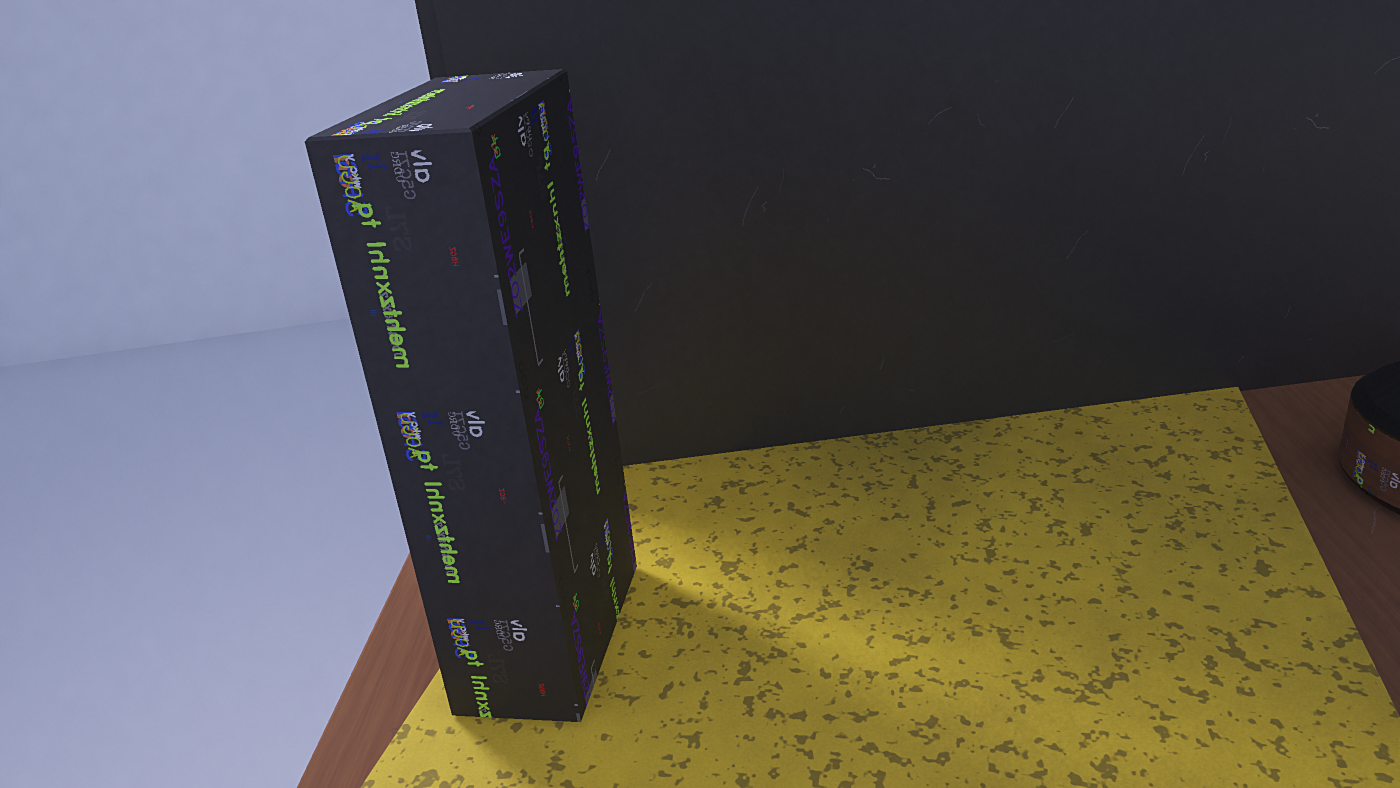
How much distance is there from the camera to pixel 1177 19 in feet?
1.30

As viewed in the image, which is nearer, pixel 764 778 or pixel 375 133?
pixel 375 133

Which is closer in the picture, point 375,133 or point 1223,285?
point 375,133

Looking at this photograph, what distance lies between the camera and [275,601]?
2003 millimetres

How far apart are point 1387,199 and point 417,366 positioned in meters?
0.41

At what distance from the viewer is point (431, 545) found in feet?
0.96

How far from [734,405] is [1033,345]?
0.435 ft

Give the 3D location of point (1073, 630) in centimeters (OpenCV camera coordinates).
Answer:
(12.0, 7.6, 33.3)

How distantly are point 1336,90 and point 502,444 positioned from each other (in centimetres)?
36.3

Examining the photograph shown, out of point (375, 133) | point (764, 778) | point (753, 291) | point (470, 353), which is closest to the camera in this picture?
point (375, 133)

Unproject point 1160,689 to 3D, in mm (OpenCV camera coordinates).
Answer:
(136, 88, 307)

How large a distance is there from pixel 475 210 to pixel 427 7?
16.3cm

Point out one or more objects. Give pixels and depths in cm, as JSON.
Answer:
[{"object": "box", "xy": [487, 378], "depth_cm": 26.5}]

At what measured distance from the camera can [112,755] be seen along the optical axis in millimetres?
1663

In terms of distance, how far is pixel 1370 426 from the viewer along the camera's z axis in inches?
14.85

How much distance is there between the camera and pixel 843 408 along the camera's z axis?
45.4 centimetres

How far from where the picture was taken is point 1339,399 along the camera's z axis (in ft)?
1.50

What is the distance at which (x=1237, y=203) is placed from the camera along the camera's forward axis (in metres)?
0.43
